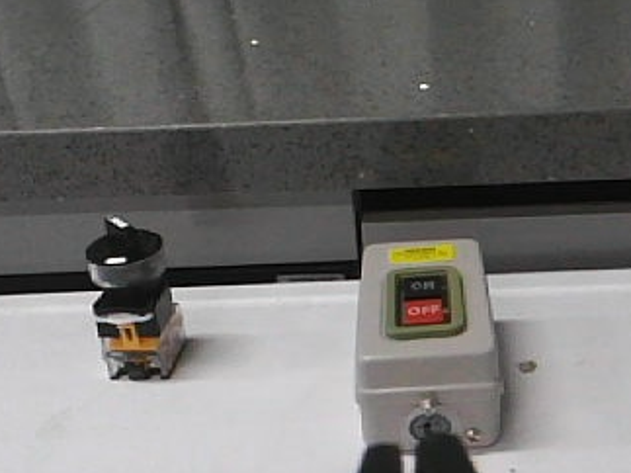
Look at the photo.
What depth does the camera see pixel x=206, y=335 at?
Measured from the camera, pixel x=206, y=335 is 50.2cm away.
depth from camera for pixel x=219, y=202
Pixel x=219, y=202 has a depth from the camera of 52.8cm.
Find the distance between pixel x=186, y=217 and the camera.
The picture puts pixel x=186, y=217 at a depth of 53.9cm.
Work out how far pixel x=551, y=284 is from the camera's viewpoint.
The depth of pixel x=551, y=284 is 51.1cm.
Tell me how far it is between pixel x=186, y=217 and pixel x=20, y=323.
The direct distance between pixel x=186, y=217 and pixel x=20, y=323 works out to 10.3cm.
